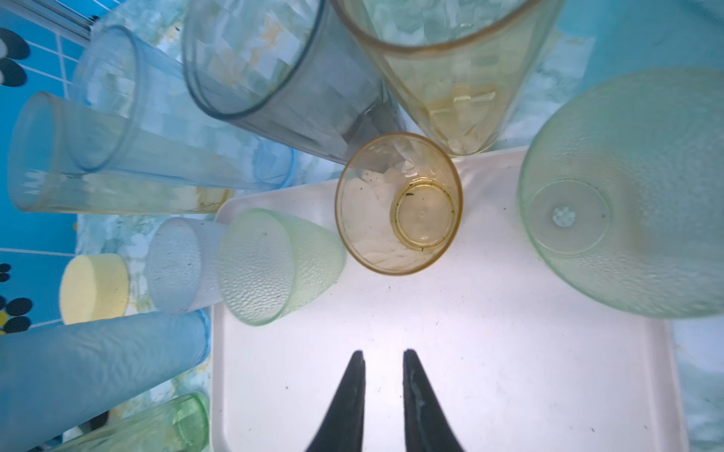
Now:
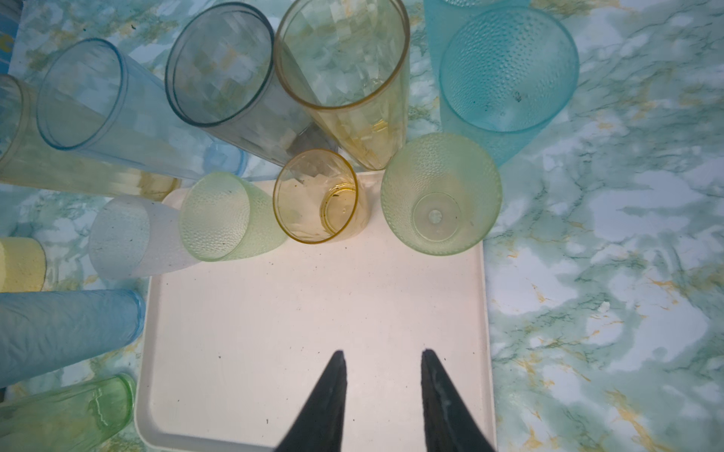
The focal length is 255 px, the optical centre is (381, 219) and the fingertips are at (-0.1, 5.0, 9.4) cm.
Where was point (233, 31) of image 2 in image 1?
out of view
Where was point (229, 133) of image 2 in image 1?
[271, 125]
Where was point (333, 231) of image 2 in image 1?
[410, 241]
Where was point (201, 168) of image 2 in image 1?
[252, 175]
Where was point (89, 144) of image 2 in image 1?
[115, 162]
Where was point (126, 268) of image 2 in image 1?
[186, 297]
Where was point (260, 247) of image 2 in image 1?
[319, 284]
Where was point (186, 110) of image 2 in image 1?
[212, 100]
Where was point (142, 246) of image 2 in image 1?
[198, 273]
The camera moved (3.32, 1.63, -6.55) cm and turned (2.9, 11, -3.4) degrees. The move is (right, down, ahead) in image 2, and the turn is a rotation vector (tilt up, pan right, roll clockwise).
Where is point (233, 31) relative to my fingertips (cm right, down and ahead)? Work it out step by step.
Match in image 1: out of view, so can't triangulate
Depth by eye ≈ 18.0 cm
Right of the camera ≈ -10.6 cm
Down from the camera ≈ -12.5 cm
From the fingertips = (right, down, depth) - fingertips = (-10.6, -12.5, 18.0) - (-0.1, 5.0, 9.4) = (-10.5, -17.5, 8.6) cm
Between the fingers? no
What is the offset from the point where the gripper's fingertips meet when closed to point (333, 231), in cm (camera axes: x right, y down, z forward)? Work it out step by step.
Match in image 1: (410, 241)
Lens distortion: small
With the camera's turn undone = (410, 241) rotated by (-2.9, -11, 3.4) degrees = (359, 254)
Parallax in x = 359 - 333 = 26 px
Pixels from centre = 359 - 381 = -22 px
Depth = (focal length · move right - pixels from centre · move ahead) / parallax = (255 · 3.32 - (-22) · (-6.55)) / 26 = (846.6 - 144.1) / 26 = 702.5 / 26 = 27.0 cm
Right of the camera = (x - centre x) · depth / focal length = (333 - 381) · 27.0 / 255 = -5.1 cm
Down from the camera = (y - centre y) · depth / focal length = (231 - 219) · 27.0 / 255 = 1.3 cm
From the fingertips = (right, down, depth) - fingertips = (-5.1, 1.3, 27.0) - (-0.1, 5.0, 9.4) = (-5.0, -3.7, 17.6) cm
Between the fingers? no
